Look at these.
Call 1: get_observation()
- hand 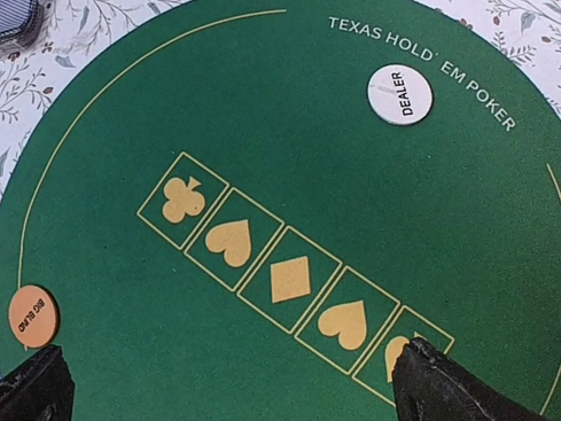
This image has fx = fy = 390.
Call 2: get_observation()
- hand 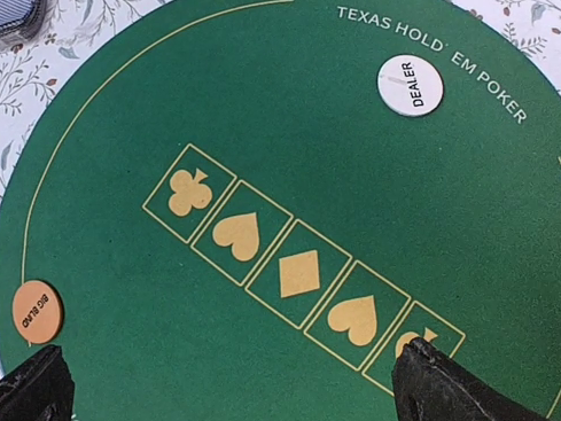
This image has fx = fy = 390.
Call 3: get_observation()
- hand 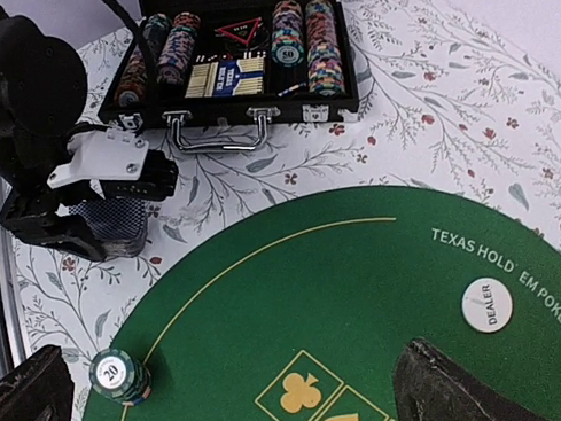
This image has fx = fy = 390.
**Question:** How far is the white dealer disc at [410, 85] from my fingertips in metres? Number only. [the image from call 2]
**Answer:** 0.225

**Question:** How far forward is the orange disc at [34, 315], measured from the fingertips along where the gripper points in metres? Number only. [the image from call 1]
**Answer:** 0.125

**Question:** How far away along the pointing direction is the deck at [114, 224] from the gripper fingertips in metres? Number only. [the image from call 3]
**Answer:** 0.222

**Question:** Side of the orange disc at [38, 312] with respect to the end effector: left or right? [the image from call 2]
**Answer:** left

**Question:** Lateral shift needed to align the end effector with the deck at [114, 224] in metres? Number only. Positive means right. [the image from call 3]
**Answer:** -0.102

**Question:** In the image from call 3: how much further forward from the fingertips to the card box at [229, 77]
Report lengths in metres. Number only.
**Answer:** 0.384

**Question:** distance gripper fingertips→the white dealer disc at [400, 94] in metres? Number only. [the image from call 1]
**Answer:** 0.226

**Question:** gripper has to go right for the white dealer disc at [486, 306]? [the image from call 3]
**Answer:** yes

